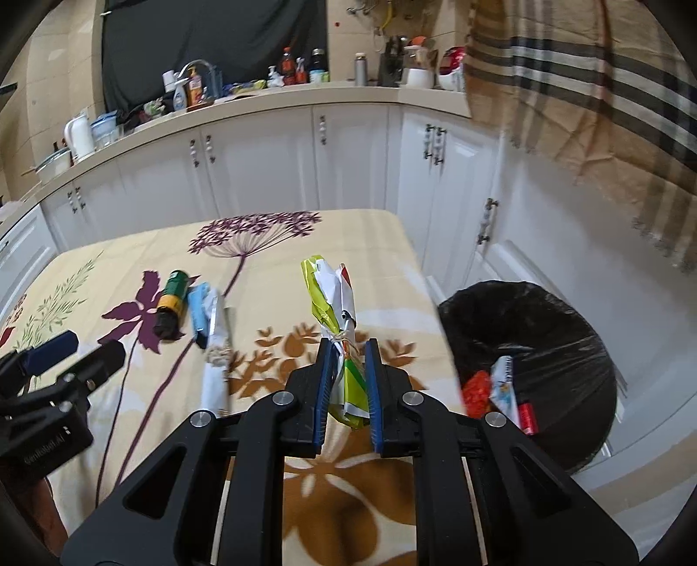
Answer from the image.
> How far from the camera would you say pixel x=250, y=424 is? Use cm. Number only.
6.3
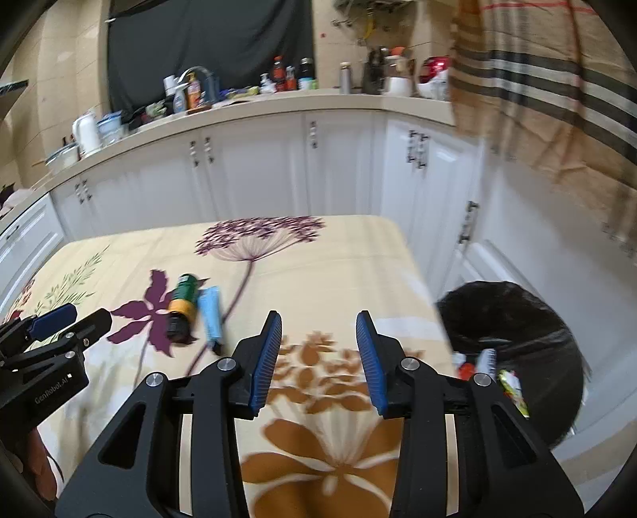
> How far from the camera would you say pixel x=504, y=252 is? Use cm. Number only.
42.3
